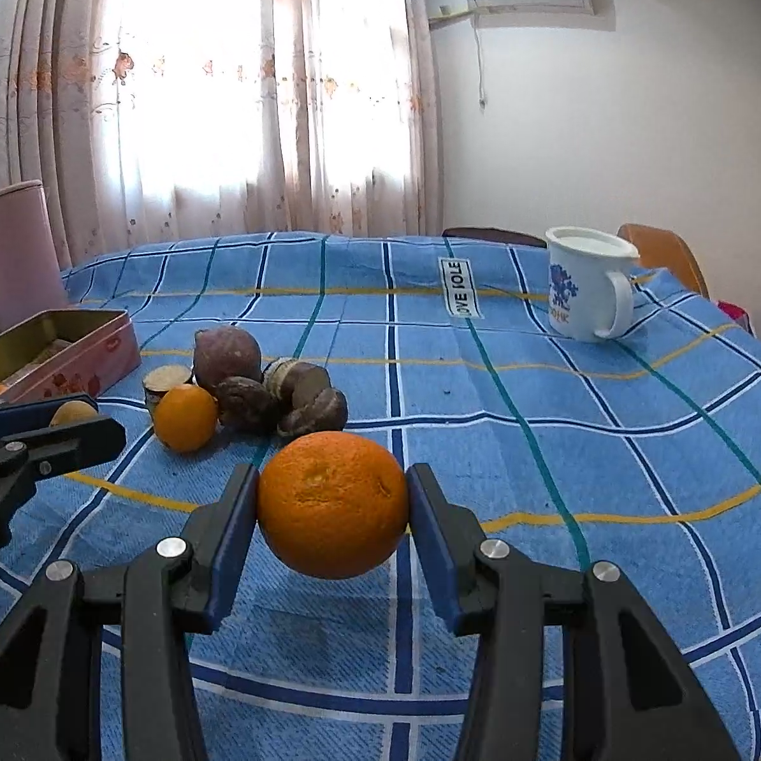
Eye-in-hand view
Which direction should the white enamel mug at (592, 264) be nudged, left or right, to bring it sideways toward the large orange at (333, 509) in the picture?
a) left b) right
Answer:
a
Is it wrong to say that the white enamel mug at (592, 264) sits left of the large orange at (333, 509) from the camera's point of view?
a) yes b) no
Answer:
a
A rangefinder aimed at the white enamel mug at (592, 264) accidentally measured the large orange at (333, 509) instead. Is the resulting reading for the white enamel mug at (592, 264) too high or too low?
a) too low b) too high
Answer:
a
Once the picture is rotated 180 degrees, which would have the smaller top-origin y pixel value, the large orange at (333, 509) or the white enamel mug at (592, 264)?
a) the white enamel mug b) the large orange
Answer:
b
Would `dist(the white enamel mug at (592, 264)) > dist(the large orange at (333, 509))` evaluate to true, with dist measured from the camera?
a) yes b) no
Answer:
a
